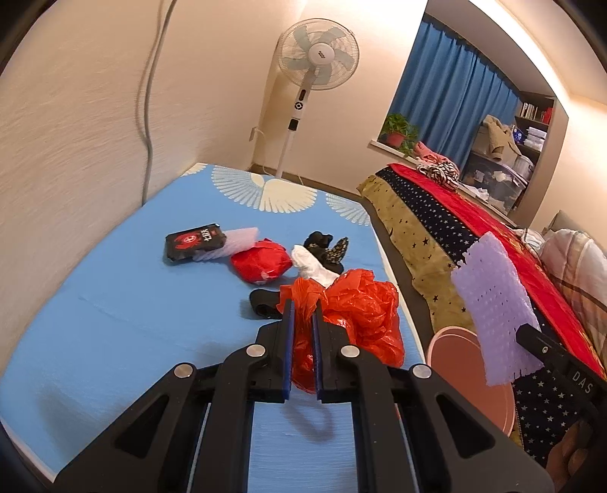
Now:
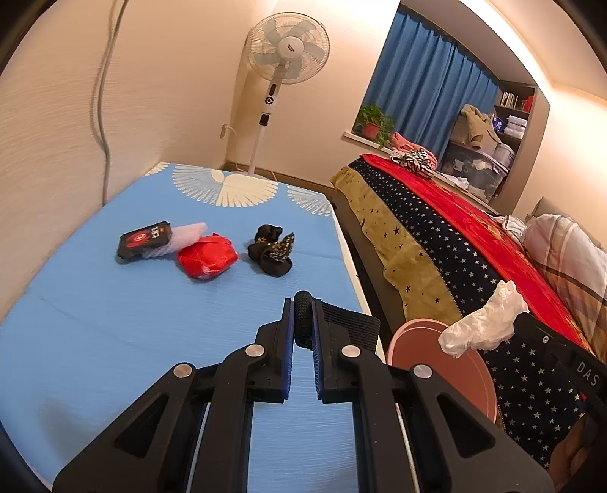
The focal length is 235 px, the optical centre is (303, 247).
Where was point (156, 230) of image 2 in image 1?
[206, 232]
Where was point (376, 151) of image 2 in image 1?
[402, 161]
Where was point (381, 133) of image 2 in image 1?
[405, 142]
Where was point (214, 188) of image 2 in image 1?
[255, 192]
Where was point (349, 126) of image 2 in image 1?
[376, 134]
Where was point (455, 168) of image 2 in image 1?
[476, 179]
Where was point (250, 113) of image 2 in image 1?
[280, 117]
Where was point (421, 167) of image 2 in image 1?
[447, 179]
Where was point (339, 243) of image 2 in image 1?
[380, 252]
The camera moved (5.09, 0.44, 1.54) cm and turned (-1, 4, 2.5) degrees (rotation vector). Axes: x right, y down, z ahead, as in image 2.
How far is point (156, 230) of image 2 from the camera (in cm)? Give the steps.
In image 1: (206, 232)
Lens distortion: too large to triangulate
Estimated depth ≈ 28.7 cm
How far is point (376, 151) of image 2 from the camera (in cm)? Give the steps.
In image 1: (402, 161)
Lens distortion: too large to triangulate
Estimated depth ≈ 156.3 cm
